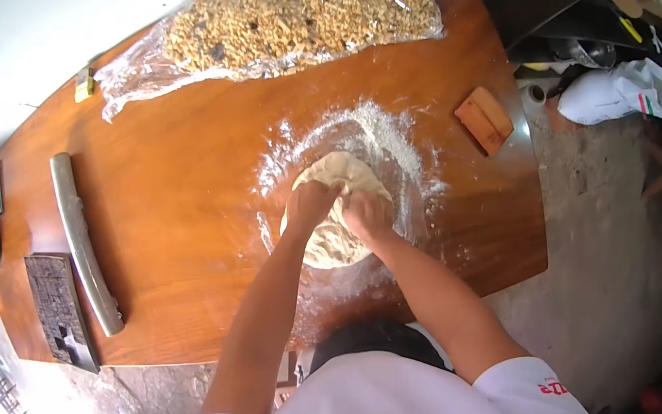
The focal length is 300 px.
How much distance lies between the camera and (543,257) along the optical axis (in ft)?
2.082

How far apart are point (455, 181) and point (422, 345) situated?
35.7 cm

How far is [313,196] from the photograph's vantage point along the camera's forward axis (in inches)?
20.42

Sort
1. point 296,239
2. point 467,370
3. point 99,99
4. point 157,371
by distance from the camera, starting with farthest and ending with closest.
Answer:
1. point 157,371
2. point 99,99
3. point 296,239
4. point 467,370

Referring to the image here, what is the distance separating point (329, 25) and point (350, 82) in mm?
135

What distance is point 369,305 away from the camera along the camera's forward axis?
64.2 cm

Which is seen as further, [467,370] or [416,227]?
[416,227]

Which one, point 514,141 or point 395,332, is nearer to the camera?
point 395,332

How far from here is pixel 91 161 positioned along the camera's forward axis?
0.619m

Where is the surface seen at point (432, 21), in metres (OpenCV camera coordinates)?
(0.226, -0.419, 0.552)

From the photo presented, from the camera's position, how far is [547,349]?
1.447 m

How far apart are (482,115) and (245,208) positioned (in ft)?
1.854

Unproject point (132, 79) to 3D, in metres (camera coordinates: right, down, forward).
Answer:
(-0.500, -0.327, 0.582)

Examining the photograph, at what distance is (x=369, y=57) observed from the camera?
59.4 centimetres

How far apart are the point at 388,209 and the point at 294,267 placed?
21.8cm

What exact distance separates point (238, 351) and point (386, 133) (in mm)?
494

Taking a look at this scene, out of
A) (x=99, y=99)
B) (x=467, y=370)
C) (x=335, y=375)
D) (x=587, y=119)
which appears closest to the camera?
(x=467, y=370)

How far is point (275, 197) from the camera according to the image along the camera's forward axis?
623 millimetres

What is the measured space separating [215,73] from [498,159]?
2.207ft

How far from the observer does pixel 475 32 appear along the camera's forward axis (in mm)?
586

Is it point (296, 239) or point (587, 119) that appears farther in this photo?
point (587, 119)

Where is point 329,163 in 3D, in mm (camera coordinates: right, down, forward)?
(-3, -85, 588)

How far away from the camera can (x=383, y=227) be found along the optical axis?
1.789 ft
